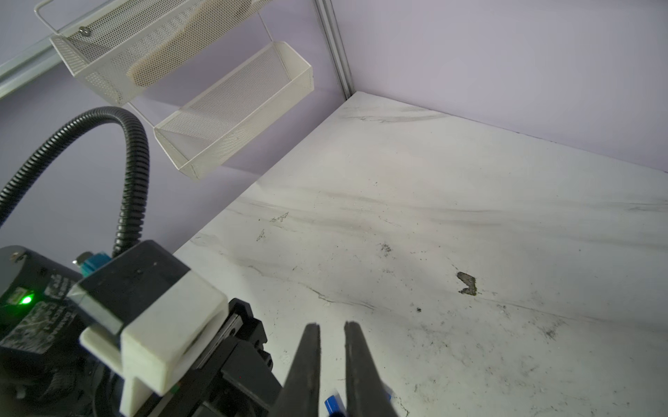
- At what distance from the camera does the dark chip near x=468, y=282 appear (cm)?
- around 31.6 cm
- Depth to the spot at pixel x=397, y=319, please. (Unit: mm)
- around 323 mm
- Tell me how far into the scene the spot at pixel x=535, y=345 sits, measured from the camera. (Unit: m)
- around 0.257 m
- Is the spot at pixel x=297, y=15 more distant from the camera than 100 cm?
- no
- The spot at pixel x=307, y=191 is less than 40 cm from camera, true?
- no
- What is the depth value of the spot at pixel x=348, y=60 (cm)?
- around 67.1 cm
